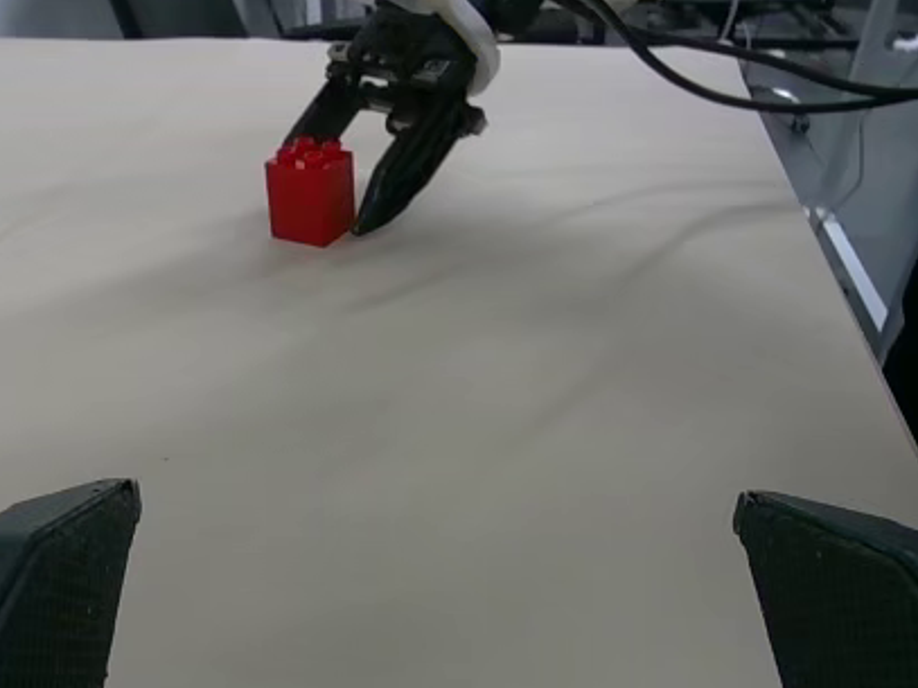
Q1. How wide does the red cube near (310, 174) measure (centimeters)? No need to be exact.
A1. 4cm.

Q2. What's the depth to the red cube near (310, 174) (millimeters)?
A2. 413mm.

